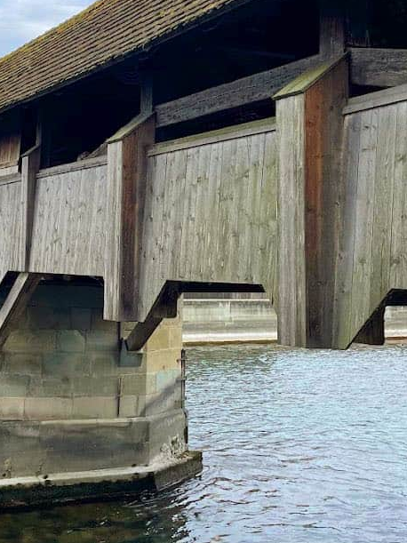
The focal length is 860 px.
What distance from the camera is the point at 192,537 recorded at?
8.70m

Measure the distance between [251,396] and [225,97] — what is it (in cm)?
1213

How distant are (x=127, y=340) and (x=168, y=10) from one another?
11.8 ft

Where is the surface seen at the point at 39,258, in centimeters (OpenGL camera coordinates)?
(-157, 13, -816)

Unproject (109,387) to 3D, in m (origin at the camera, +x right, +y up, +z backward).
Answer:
(-1.09, -1.32, -10.13)

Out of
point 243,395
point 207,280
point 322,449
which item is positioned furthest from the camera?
point 243,395

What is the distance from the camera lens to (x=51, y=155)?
9411 mm

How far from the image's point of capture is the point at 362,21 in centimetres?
487

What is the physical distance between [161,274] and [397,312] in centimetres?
2481

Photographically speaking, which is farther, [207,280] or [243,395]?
[243,395]

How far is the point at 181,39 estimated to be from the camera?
624 cm

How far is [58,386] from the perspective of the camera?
991 centimetres

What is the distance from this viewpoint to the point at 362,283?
455 cm

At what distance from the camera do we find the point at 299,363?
22.8 metres

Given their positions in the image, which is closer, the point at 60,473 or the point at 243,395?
the point at 60,473

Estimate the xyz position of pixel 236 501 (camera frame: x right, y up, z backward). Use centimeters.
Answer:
(34, -251, -995)

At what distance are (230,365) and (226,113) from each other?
1444 cm

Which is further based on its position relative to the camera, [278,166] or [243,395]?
[243,395]

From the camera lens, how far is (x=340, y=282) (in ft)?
15.4

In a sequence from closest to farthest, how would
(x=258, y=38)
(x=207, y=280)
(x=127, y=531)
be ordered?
1. (x=207, y=280)
2. (x=258, y=38)
3. (x=127, y=531)

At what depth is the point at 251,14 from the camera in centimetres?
558

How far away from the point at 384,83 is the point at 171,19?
1902 mm

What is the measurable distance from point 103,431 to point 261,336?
18.7 m
